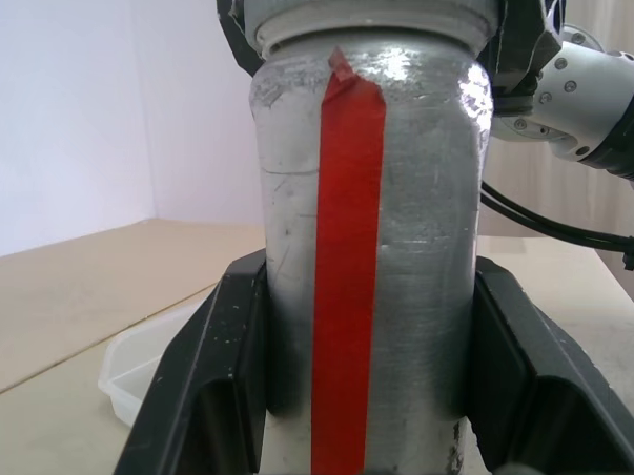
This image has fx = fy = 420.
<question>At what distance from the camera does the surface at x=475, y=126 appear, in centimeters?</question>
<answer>~6.5 cm</answer>
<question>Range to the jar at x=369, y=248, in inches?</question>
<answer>~2.5 in</answer>
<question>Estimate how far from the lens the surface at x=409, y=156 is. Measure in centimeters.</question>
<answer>~6.1 cm</answer>
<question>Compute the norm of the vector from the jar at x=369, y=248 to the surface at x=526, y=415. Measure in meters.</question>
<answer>~0.034 m</answer>
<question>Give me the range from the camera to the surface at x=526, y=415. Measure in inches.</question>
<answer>~2.4 in</answer>
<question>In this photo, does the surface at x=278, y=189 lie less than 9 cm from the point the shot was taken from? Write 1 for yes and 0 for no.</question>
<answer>1</answer>
